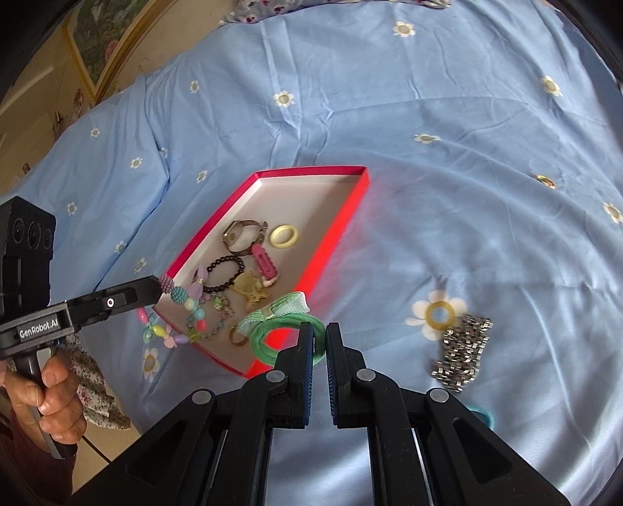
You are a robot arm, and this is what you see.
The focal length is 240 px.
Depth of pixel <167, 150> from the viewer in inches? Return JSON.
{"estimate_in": 26.3}
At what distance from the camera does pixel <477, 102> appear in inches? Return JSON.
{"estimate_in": 11.2}
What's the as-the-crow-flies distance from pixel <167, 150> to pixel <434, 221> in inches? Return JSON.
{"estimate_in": 34.7}
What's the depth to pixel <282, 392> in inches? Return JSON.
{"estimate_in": 2.9}
